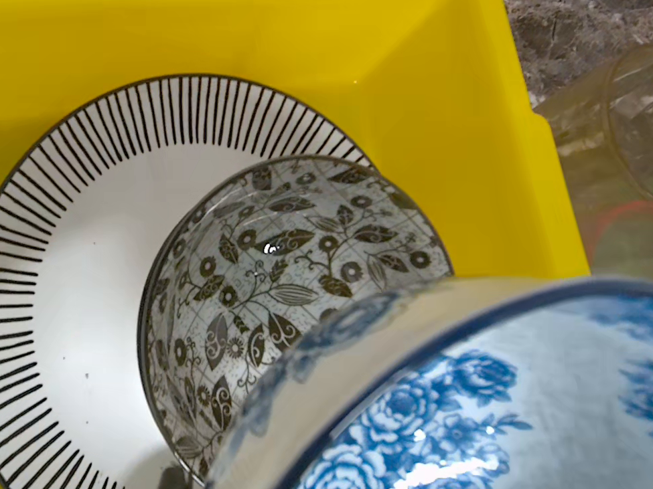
**If you stretched a string from the point at column 151, row 454 straight to the point at column 571, row 486, how long would it be? Roughly is fine.**
About 0.15 m

**Measure how far the point at column 91, row 319 and the point at column 252, row 202 are from each other. Roughly is fine.**
About 0.09 m

**Would the point at column 91, row 319 be more than 0.3 m from the camera in this shot?**
No

**What's the z-distance of the point at column 61, row 375 from the camera? Roughly is fine.**
About 0.17 m

**Can you tell me whether the point at column 331, row 196 or the point at column 571, row 486 is closer to the camera?**
The point at column 571, row 486

**Depth to the point at column 151, row 454, please. Roughly is fine.**
About 0.19 m

**Depth reading at the point at column 252, row 202? Roughly is fine.**
About 0.17 m

